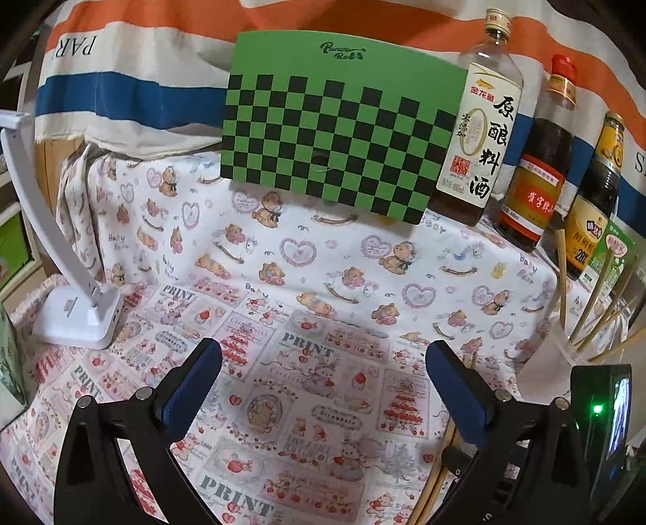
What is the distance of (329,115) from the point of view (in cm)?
14.9

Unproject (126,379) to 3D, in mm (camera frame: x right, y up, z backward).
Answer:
(-175, -99, -155)

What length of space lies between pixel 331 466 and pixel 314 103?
0.872 ft

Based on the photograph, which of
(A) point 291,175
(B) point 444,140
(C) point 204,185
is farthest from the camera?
(C) point 204,185

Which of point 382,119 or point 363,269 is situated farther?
point 363,269

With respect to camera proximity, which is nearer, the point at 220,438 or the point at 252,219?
the point at 220,438

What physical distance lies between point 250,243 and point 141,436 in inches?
8.56

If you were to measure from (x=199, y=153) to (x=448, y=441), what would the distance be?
1.343ft

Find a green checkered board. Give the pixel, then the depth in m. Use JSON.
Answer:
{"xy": [339, 133], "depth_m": 0.155}

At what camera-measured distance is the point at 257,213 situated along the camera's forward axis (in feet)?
0.752

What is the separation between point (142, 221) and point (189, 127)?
140mm

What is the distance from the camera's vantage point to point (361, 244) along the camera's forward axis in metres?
0.223

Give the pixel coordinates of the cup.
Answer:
[553, 355]

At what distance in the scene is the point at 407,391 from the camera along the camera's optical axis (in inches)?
8.48

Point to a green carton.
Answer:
(615, 245)

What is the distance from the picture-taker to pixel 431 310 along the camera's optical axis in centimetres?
24.9

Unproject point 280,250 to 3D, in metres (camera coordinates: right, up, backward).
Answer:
(-0.040, 0.018, -0.244)

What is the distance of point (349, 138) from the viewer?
0.156 metres

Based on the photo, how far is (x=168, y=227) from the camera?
10.35 inches

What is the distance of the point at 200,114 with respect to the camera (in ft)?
0.720
